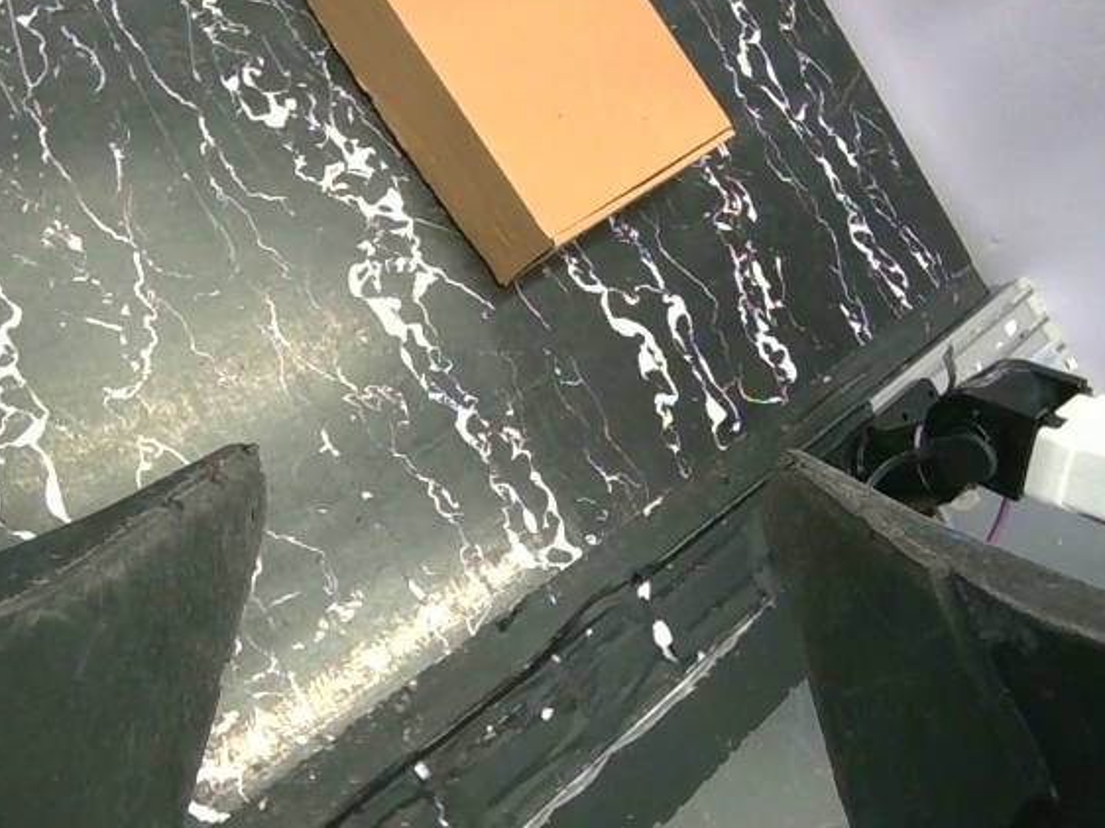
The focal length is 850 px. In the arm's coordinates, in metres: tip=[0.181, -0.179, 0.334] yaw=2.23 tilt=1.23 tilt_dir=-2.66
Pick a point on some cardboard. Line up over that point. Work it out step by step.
Cardboard: pixel (492, 26)
Where the gripper would land: (226, 577)
Error right in the picture ~ 0.107 m
Error up in the picture ~ 0.317 m
Picture right, in the arm's axes = (cos(yaw), sin(yaw)) = (cos(2.23), sin(2.23)) = (-0.612, 0.790)
Picture up, in the arm's axes = (-sin(yaw), cos(yaw)) = (-0.790, -0.612)
Move = error right * picture right + error up * picture up = 0.107 * (-0.612, 0.790) + 0.317 * (-0.790, -0.612) = (-0.316, -0.109) m
Target = tip + move = (0.181, -0.179) + (-0.316, -0.109) = (-0.135, -0.288) m
Distance to move = sqrt((-0.316)**2 + (-0.109)**2) = 0.334 m
Lined up already (within 0.02 m)? 0.334 >= 0.02, so no
